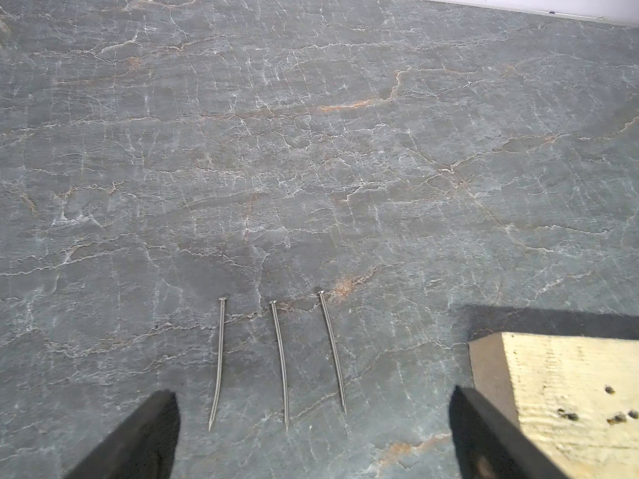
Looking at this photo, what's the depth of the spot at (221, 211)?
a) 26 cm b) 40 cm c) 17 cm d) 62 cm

a)

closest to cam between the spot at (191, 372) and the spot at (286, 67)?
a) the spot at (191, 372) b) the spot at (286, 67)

a)

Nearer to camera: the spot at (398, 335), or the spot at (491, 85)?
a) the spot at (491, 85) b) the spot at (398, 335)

b)

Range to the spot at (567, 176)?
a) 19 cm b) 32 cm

b)

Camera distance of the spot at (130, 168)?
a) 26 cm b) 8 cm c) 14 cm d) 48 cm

a)

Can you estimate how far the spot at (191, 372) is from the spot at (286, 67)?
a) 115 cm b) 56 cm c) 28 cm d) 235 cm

c)

